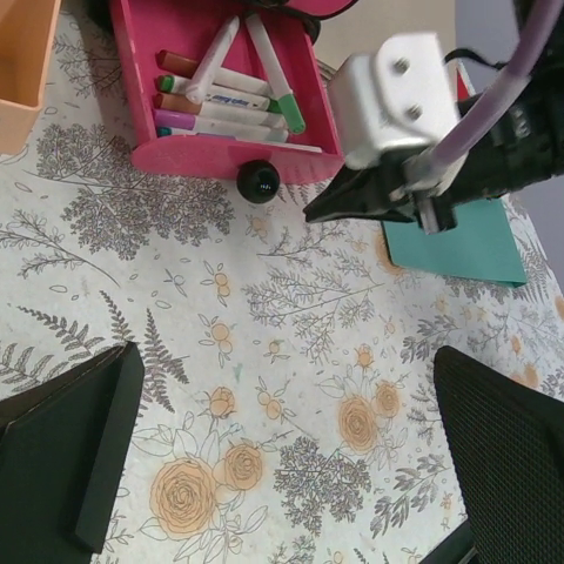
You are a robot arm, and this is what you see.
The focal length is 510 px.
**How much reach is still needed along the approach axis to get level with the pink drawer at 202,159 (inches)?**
7.4 in ahead.

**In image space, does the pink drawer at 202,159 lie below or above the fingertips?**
The pink drawer at 202,159 appears above the fingertips in the photo.

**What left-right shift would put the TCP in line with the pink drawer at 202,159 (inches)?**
About 2.2 in left.

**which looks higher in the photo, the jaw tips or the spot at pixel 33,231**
In the photo, the spot at pixel 33,231 appears higher than the jaw tips.

